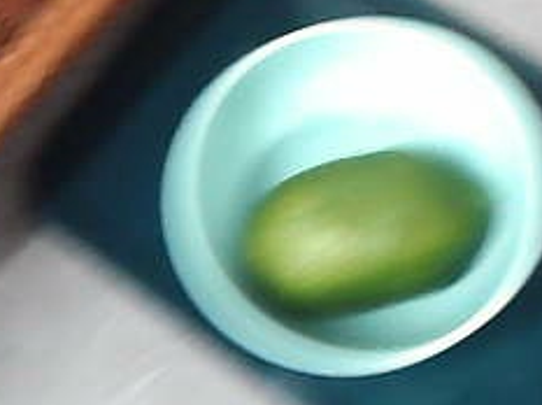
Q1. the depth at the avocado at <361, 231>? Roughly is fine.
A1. 335 millimeters

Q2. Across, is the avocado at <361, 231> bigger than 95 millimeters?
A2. nope

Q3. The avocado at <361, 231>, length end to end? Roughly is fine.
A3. 84 millimeters

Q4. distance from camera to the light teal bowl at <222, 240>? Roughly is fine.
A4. 360 millimeters

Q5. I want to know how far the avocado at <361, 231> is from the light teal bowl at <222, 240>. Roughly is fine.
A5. 52 millimeters

